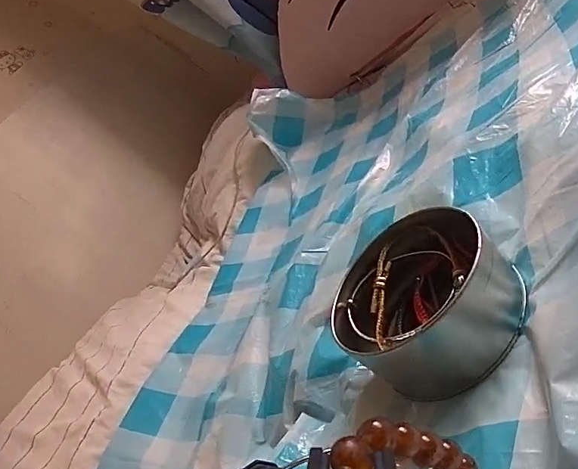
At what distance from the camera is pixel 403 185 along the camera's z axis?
0.42m

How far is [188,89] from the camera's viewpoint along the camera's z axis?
4.284 ft

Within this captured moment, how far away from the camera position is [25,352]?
77.8cm

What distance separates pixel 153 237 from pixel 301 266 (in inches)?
24.82

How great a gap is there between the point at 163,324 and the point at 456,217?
18.34 inches

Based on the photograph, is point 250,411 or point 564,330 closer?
point 564,330

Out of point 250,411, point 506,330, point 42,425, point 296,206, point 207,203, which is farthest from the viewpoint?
point 207,203

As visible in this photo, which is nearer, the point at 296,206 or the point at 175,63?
the point at 296,206

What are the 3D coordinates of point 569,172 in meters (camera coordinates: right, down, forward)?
(0.149, -0.042, 0.222)

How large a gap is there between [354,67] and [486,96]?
0.53 m

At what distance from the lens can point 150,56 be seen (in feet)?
4.26

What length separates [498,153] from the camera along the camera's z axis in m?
0.30

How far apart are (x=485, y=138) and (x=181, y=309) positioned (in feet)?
1.50

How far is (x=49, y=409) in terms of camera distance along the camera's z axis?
0.55 metres

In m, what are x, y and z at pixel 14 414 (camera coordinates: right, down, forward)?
(-0.405, 0.225, 0.551)

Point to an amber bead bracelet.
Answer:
[425,450]

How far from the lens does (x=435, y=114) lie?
0.50m

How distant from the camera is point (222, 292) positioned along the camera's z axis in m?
0.62
